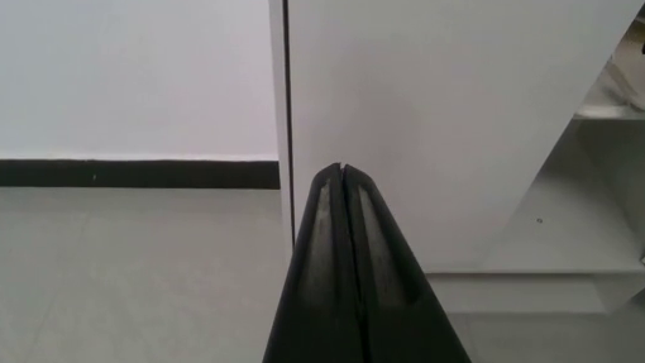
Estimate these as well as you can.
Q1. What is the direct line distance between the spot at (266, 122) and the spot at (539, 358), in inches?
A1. 20.5 in

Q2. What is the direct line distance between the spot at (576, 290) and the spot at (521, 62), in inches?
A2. 19.3 in

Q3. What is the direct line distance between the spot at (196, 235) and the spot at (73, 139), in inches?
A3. 9.7 in

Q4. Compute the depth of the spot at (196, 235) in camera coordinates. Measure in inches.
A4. 26.0 in

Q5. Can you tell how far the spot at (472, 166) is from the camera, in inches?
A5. 14.4 in

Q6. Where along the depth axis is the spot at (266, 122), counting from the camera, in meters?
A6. 0.621 m

